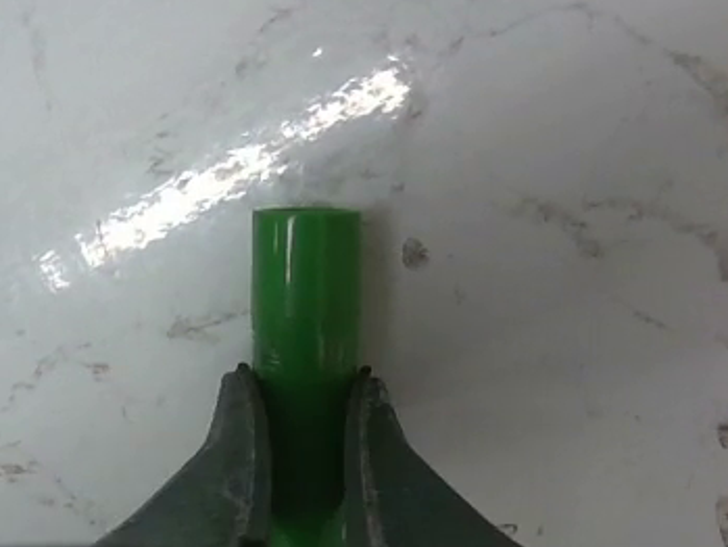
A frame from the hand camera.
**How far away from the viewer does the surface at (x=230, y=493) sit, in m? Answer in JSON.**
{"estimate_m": 0.092}

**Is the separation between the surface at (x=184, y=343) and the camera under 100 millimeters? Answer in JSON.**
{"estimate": false}

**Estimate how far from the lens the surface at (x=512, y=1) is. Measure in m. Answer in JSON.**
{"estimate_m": 0.144}

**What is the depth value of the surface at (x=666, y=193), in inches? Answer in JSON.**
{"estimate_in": 5.7}

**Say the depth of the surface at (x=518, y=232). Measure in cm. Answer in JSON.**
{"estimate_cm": 14.8}

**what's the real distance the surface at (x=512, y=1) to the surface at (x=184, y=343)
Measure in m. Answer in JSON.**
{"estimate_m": 0.087}

